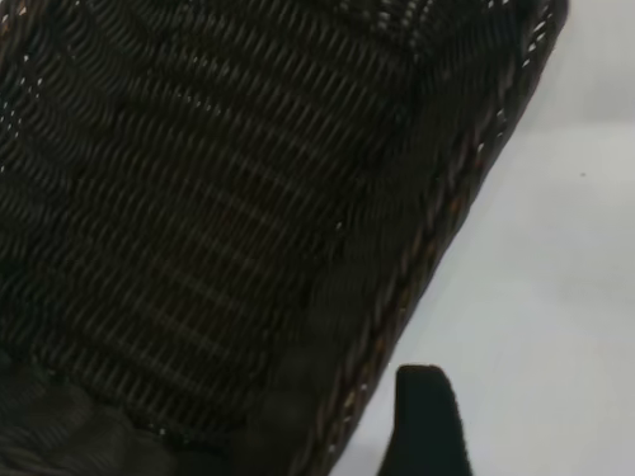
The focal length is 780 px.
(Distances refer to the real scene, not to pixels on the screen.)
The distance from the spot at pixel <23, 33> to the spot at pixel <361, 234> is 7 in.
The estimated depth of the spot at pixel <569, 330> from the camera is 16 in.
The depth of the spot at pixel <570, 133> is 17 in.
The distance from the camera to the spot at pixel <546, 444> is 16 in.
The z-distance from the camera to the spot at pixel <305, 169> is 16 in.
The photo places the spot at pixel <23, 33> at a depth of 12 in.
